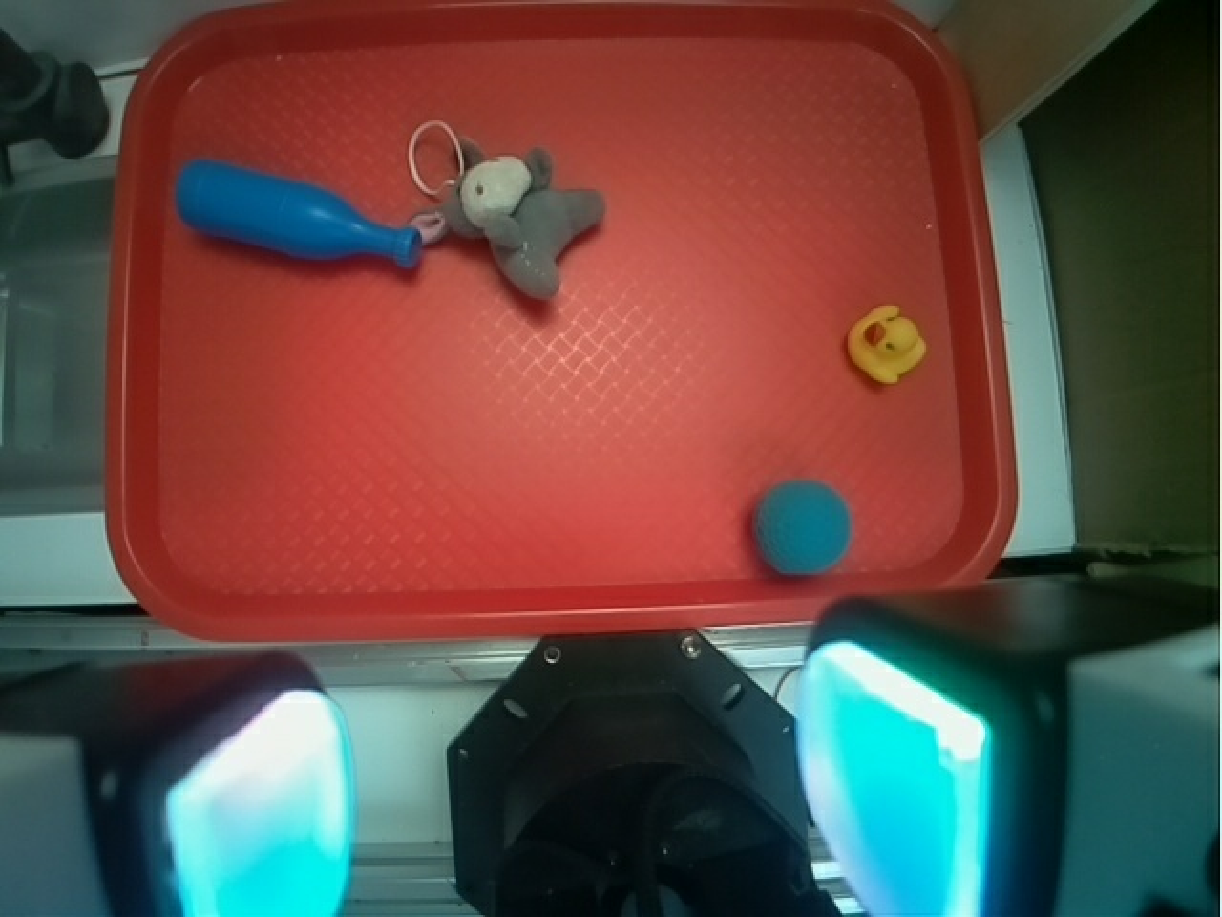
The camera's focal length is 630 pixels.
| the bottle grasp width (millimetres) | 31 |
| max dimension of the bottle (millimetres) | 108 |
